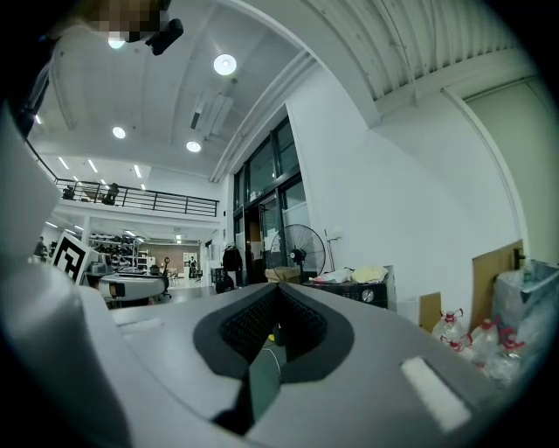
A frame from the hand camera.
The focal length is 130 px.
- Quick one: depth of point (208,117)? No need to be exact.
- around 332 centimetres
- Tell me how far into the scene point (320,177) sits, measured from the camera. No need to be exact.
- around 179 centimetres
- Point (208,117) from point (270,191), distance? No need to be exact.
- around 334 centimetres
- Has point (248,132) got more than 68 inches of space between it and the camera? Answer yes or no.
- yes
